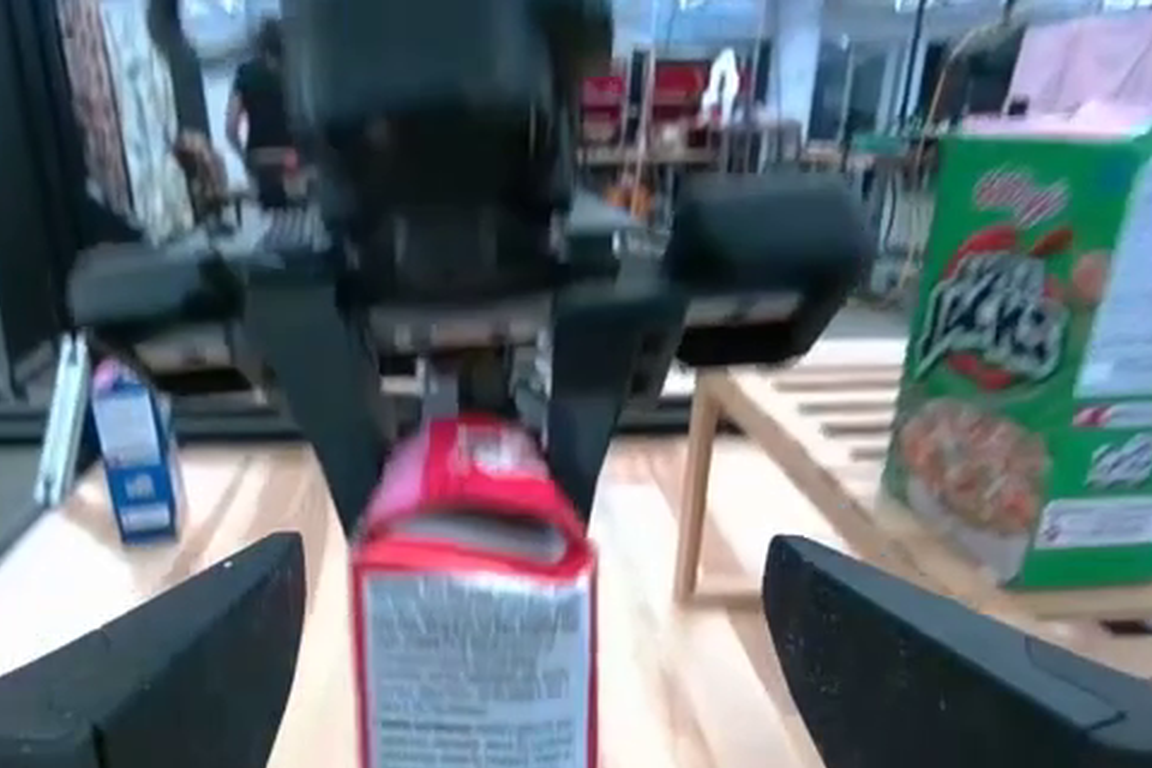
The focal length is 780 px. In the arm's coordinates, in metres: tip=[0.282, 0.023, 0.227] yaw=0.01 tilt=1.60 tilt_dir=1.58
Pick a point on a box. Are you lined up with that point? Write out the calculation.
Box: at (471, 649)
Going straight down, the gripper lands at: (541, 569)
Offset right in the picture ~ -0.010 m
Offset up in the picture ~ -0.012 m
Picture right, in the arm's axes = (cos(yaw), sin(yaw)) = (cos(0.01), sin(0.01)) = (1.000, 0.010)
Picture up, in the arm's axes = (-sin(yaw), cos(yaw)) = (-0.010, 1.000)
Move = offset right * picture right + offset up * picture up = -0.010 * (1.000, 0.010) + (-0.012) * (-0.010, 1.000) = (-0.010, -0.012) m
New position = tip + move = (0.282, 0.023) + (-0.010, -0.012) = (0.272, 0.011) m
Distance to move = sqrt((-0.010)**2 + (-0.012)**2) = 0.016 m
Lined up (within 0.02 m)? 0.016 < 0.02, so yes
